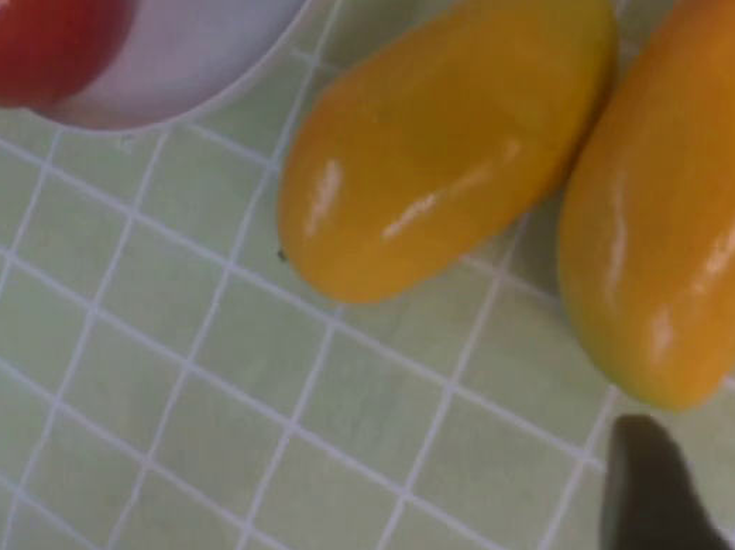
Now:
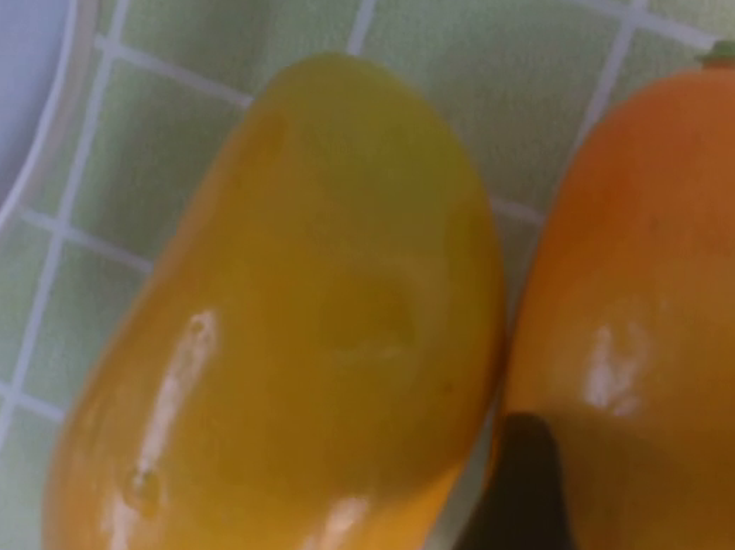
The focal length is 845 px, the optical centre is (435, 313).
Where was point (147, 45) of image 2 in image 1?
out of view
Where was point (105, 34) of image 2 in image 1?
out of view
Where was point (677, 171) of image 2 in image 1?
out of view
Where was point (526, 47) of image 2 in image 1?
out of view
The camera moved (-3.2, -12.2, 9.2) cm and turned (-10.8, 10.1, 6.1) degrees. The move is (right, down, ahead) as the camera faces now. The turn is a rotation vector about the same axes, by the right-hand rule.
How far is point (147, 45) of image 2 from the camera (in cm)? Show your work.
Same point in image 1: out of view, so can't triangulate
Estimated depth ≈ 16.3 cm
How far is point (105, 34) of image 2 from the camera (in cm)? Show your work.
Same point in image 1: out of view, so can't triangulate
Estimated depth ≈ 16.4 cm
